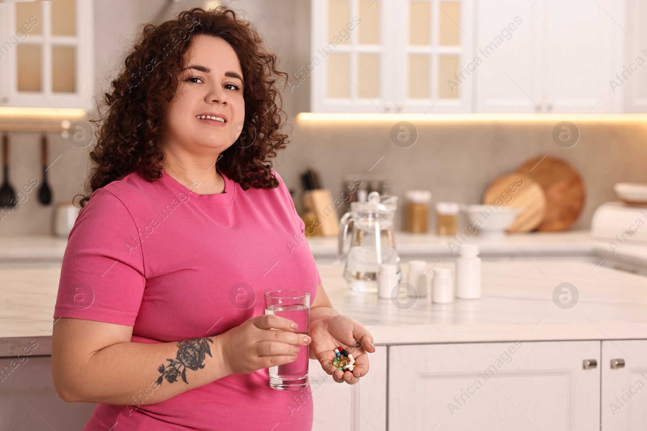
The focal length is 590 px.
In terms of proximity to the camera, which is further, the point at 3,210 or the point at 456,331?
the point at 3,210

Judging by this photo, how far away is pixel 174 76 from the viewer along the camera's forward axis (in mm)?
1016

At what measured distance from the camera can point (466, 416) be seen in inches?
50.3

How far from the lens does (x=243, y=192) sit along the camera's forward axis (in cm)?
114

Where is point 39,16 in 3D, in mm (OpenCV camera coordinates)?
(-1340, -940, 2768)

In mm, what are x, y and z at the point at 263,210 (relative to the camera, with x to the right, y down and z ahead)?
(-116, -9, 1132)

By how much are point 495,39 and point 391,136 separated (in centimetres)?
77

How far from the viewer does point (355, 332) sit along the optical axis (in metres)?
1.06

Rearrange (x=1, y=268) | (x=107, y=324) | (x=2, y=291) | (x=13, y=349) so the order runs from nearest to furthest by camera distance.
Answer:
(x=107, y=324) < (x=13, y=349) < (x=2, y=291) < (x=1, y=268)

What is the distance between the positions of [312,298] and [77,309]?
0.45 meters

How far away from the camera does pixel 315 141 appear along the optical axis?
11.0 ft

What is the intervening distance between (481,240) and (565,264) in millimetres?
1094

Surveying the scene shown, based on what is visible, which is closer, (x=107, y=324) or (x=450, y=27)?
(x=107, y=324)

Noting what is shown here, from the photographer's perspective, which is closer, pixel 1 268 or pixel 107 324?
pixel 107 324

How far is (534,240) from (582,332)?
1.93m

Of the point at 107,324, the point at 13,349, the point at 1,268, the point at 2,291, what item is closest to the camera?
the point at 107,324

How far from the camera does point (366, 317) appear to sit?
130cm

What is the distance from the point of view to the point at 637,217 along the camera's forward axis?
113 inches

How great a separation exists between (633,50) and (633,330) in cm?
230

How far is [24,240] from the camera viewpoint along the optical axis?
2.91m

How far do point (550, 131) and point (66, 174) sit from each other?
2.76 metres

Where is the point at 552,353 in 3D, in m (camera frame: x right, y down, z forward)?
(0.50, 0.30, 1.28)

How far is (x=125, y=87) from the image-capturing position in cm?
108
